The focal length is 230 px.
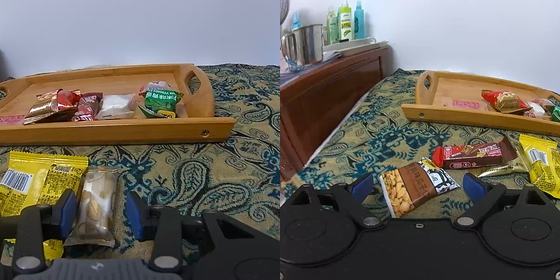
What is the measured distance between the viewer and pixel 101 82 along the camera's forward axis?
1.358 feet

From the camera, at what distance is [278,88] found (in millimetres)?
400

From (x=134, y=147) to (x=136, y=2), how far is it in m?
0.483

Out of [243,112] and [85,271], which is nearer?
[85,271]

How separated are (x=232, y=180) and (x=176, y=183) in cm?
4.9

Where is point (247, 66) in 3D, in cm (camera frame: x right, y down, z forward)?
(28.3, -18.4, 54.4)

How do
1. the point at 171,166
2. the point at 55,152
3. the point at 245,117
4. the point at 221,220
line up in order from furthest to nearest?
1. the point at 245,117
2. the point at 55,152
3. the point at 171,166
4. the point at 221,220

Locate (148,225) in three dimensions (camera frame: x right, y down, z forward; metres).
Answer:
(0.004, 0.033, 0.090)

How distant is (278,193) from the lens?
17.4 centimetres

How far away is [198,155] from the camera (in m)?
0.225

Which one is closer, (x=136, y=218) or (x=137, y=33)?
(x=136, y=218)

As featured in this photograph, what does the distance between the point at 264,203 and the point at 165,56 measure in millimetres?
540

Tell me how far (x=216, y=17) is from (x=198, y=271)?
65.7 cm

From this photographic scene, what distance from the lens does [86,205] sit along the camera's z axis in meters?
0.162

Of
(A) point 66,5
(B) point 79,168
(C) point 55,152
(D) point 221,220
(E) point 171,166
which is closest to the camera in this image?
(D) point 221,220

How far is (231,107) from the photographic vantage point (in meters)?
0.312

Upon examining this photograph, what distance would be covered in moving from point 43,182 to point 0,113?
0.228 m

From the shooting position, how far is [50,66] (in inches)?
25.55

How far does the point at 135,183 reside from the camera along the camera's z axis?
19.7cm

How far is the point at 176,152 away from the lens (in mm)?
231

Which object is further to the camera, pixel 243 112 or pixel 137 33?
pixel 137 33

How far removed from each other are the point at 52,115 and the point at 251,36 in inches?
23.76

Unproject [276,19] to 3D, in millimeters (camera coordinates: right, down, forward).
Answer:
(420, -341, 547)
